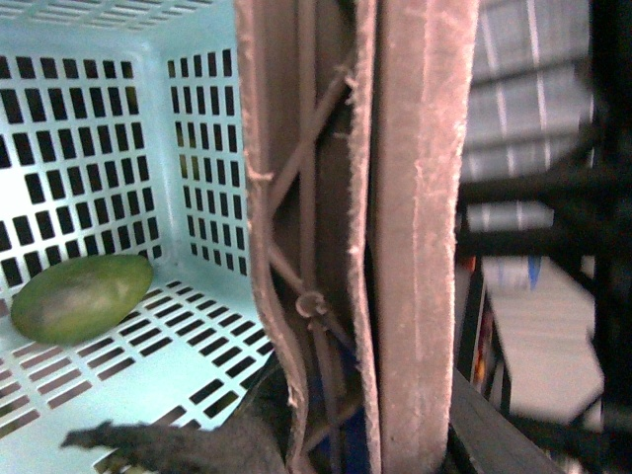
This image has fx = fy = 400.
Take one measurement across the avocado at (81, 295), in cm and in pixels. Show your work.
Actual size ≈ 6.1 cm
Edges: (69, 260), (97, 336)
Apparent size = √((97 - 69)² + (336 - 260)²) = 81 px
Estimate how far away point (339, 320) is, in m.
0.075
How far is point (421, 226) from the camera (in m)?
0.072
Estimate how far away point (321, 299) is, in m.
0.075
